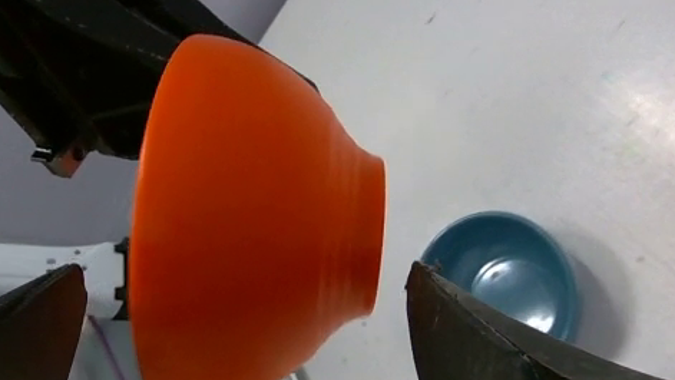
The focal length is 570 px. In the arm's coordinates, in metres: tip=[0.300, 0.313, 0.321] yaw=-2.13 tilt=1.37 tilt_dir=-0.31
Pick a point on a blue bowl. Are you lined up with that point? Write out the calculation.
Blue bowl: pixel (499, 255)
Going straight down, the gripper lands at: (647, 363)
Gap right in the picture ≈ -0.075 m
Gap up in the picture ≈ 0.082 m
Picture right, in the arm's axes = (cos(yaw), sin(yaw)) = (cos(-2.13), sin(-2.13)) = (-0.531, -0.848)
Picture up, in the arm's axes = (-sin(yaw), cos(yaw)) = (0.848, -0.531)
Move = gap right × picture right + gap up × picture up = -0.075 × (-0.531, -0.848) + 0.082 × (0.848, -0.531) = (0.109, 0.020) m
Target = tip + move = (0.300, 0.313) + (0.109, 0.020) = (0.409, 0.333) m
Distance to move = √(0.109² + 0.020²) = 0.111 m
Lined up (within 0.02 m)? 0.111 ≥ 0.02, so no
